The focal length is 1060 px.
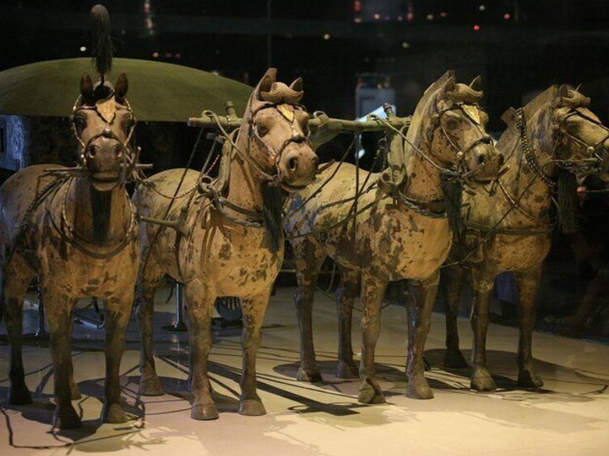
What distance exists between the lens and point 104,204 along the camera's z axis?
19.8ft

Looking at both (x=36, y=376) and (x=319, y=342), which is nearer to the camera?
(x=36, y=376)

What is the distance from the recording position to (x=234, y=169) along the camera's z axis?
6726 mm

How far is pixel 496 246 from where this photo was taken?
7907mm

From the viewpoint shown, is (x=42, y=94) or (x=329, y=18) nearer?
(x=42, y=94)

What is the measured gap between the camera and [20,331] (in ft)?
23.8

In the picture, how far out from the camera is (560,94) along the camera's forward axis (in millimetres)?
7719

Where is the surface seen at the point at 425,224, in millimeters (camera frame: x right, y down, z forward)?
(819, -22, 7172)

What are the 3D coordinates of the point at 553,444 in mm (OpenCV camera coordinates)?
(1486, 1295, 6337)

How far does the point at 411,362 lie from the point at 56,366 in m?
2.54

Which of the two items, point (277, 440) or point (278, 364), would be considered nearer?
point (277, 440)

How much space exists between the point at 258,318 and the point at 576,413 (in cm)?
225

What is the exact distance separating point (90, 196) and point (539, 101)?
144 inches

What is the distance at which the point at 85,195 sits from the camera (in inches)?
240

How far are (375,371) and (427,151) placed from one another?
2.22 meters

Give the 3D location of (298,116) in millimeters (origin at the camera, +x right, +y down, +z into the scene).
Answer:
(-35, -677, 6449)

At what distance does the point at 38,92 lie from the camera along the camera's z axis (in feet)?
27.4

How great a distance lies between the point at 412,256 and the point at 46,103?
10.3 feet

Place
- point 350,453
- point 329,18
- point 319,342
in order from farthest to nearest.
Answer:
1. point 329,18
2. point 319,342
3. point 350,453

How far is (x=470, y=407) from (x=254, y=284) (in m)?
1.79

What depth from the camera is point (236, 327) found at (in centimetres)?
1087

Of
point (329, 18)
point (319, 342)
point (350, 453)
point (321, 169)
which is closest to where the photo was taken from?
point (350, 453)

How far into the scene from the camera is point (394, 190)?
7.19m
